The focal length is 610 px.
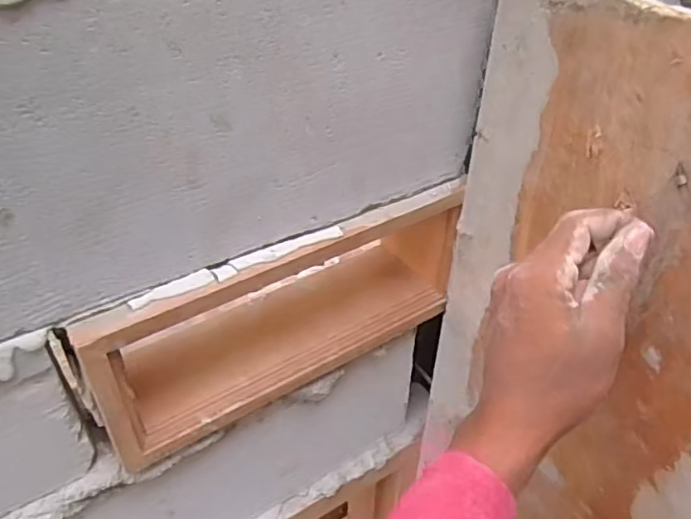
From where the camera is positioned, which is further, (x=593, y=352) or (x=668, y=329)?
(x=668, y=329)

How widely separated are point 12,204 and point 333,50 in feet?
0.70

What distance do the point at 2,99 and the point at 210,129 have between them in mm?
114

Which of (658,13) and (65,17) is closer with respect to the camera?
(65,17)

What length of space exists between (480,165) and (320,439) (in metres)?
0.35

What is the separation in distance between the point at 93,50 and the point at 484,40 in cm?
28.2

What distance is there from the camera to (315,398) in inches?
23.05

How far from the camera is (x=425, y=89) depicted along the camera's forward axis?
1.513 ft

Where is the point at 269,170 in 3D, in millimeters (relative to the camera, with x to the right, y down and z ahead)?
(-52, -61, 415)

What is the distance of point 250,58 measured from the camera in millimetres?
363

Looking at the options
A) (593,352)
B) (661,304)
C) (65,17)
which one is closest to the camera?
(65,17)

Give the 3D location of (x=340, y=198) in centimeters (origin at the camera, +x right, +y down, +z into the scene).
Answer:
(-0.4, -4.8, 47.7)

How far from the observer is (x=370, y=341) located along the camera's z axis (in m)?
0.58

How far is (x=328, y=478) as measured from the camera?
2.316 ft

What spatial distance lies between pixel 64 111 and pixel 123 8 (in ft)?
0.20

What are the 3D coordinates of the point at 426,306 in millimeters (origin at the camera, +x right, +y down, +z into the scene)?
(82, 47, 611)

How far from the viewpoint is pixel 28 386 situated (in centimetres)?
40.1

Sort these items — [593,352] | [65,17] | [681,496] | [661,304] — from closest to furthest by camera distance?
[65,17] → [593,352] → [661,304] → [681,496]

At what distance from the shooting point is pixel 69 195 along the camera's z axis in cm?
34.6

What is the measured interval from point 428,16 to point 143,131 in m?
0.21

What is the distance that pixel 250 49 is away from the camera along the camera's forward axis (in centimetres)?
35.9

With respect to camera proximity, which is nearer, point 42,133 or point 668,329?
point 42,133

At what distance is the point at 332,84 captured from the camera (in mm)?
409
